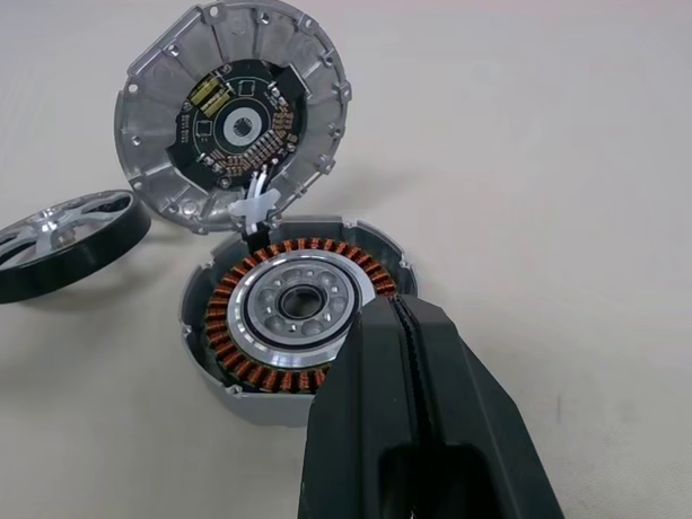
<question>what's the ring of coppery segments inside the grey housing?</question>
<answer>Motor stator windings</answer>
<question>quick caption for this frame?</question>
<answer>A gripper reaches toward an opened motor or actuator on a pale surface, with its inner parts exposed.</answer>
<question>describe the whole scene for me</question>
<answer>An opened motor-like unit sits on a plain off-white surface, with copper coils and a silver bearing-like hub visible in its grey housing. A round metal cover with a dark circuit board inside stands behind it, joined by white wires, and a black-rimmed spoked wheel lies to the left. The dark gripper comes in from the bottom and overlaps the housing's edge.</answer>
<question>Estimate the distance from the camera to point (x=277, y=443).</question>
<answer>15.3 centimetres.</answer>
